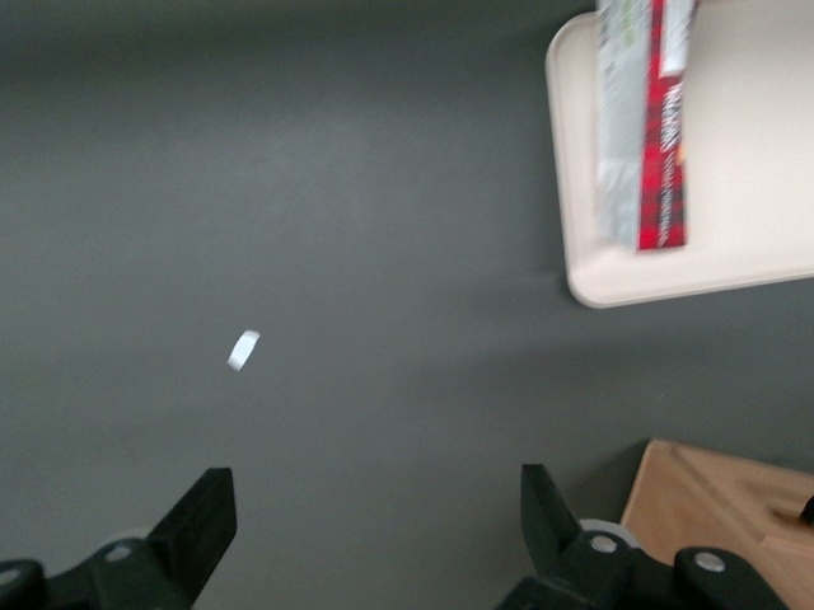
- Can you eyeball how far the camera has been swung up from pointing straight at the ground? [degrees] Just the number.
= 12
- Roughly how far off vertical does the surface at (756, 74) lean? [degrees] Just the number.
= 90
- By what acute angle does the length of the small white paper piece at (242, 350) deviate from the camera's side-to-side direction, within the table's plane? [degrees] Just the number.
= 61
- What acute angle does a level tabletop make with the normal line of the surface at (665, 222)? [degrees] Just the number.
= 76
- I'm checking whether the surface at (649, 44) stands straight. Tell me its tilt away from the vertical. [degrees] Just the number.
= 3
